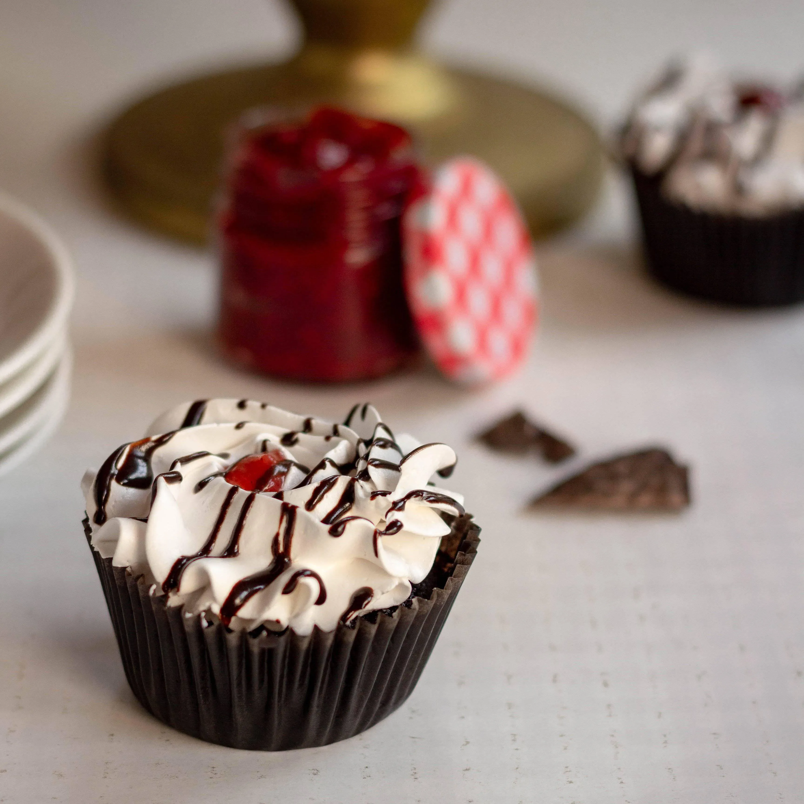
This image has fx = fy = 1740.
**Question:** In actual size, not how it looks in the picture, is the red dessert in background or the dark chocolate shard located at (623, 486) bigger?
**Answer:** red dessert in background

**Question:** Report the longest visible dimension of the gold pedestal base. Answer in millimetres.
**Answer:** 146

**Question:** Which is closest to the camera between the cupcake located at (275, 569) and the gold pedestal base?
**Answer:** cupcake

